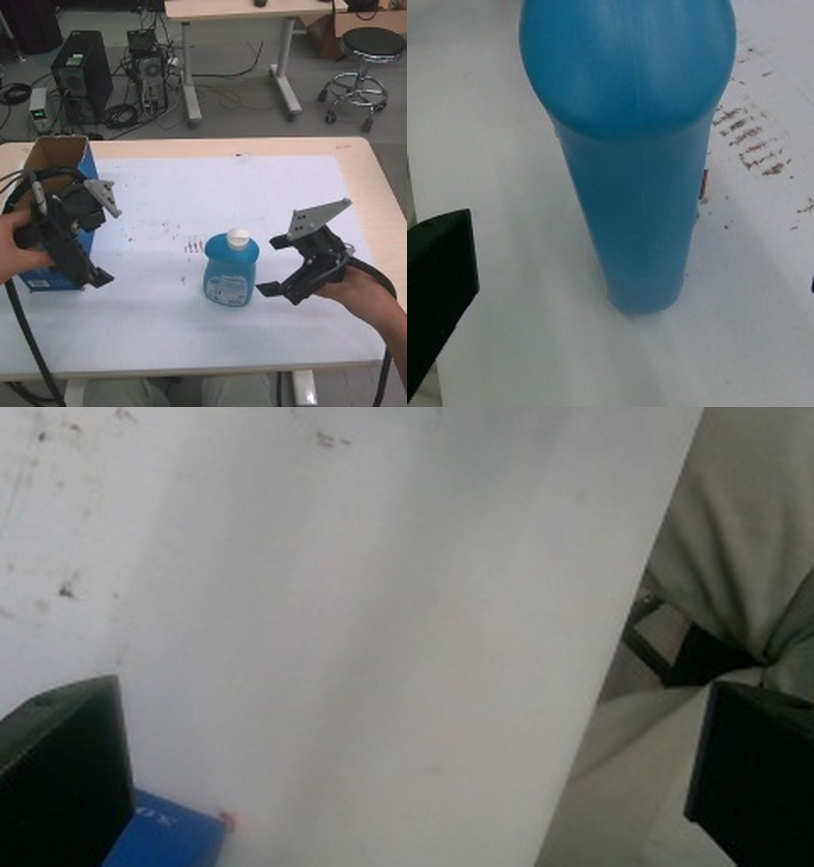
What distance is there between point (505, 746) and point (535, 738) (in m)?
0.015

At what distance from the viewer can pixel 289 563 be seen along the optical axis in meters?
0.292

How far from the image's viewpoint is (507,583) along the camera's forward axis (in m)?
0.298

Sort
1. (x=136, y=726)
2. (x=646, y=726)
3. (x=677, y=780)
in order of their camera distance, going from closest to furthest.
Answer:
1. (x=136, y=726)
2. (x=677, y=780)
3. (x=646, y=726)

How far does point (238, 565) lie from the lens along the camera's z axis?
29.0cm

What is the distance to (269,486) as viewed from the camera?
29.3 cm

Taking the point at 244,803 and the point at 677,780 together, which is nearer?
the point at 244,803

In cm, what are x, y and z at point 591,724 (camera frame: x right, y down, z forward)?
(13.8, 6.7, 47.3)

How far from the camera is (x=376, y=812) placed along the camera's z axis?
0.289 m

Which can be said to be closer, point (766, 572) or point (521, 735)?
point (521, 735)

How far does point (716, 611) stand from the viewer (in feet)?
1.617

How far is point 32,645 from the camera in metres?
0.282

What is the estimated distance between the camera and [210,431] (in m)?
0.292

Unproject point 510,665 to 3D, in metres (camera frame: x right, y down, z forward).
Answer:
(0.048, 0.014, 0.297)

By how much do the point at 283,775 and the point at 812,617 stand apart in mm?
397

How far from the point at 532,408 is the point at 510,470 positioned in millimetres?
31

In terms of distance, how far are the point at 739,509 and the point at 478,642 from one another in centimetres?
25.7

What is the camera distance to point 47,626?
28.3cm

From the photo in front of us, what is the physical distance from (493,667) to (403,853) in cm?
9.9

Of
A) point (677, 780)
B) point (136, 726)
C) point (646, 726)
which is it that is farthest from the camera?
point (646, 726)

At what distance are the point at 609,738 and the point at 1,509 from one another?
41.0cm

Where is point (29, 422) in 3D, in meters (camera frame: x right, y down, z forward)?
(-0.183, -0.104, 0.287)
